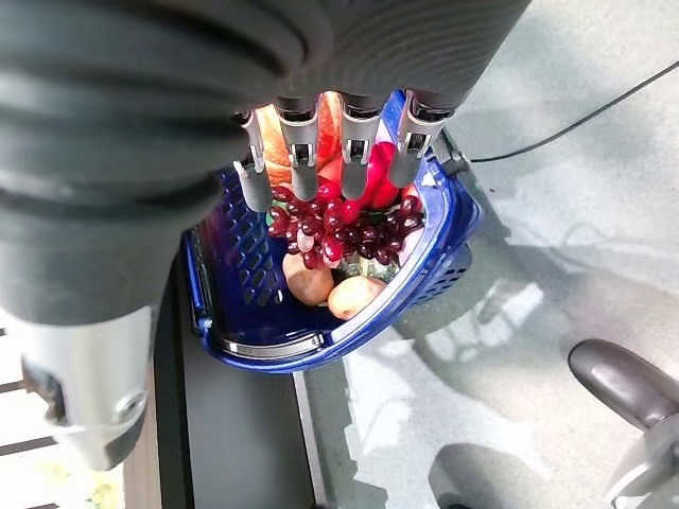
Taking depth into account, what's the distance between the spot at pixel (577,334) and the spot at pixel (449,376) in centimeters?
19.5
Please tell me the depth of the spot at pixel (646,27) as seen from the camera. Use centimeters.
45.9
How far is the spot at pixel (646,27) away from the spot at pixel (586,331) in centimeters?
44.0
